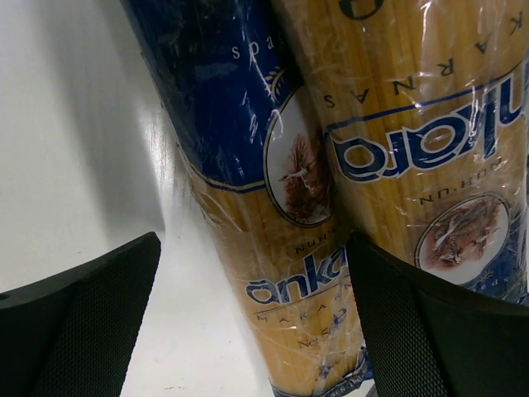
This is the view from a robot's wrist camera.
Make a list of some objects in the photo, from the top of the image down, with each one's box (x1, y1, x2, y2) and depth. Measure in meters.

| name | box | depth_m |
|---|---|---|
| spaghetti pasta package | [275, 0, 529, 301] | 0.086 |
| spaghetti pasta package | [124, 0, 369, 397] | 0.094 |

